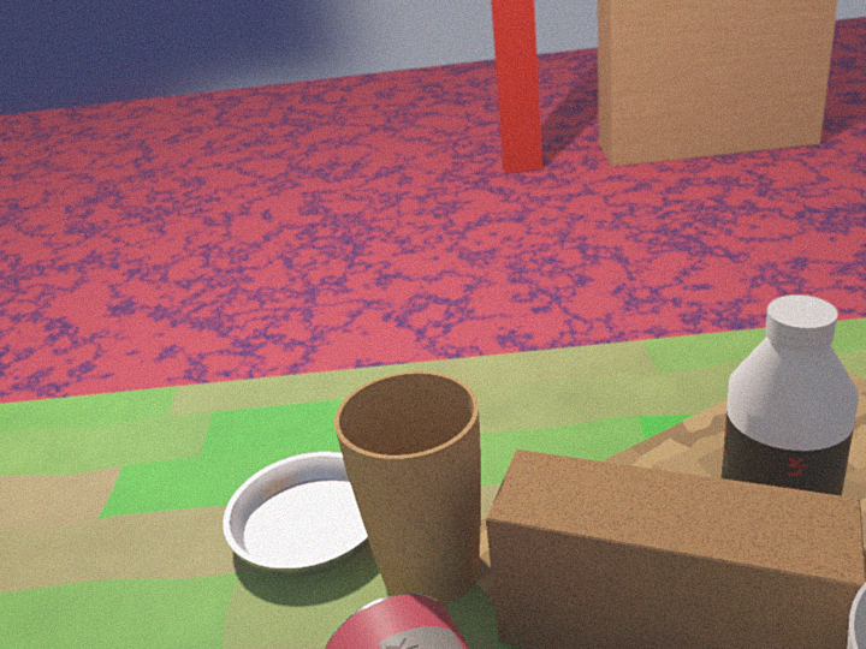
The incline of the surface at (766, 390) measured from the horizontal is 60 degrees.
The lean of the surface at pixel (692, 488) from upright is 90 degrees.
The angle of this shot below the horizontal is 30 degrees.
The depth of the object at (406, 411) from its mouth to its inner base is 0.11 m.
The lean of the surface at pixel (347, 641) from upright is 55 degrees.
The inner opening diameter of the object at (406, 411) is 0.07 m.
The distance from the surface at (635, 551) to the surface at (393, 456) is 0.12 m.
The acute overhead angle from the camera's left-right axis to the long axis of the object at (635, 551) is 20 degrees.
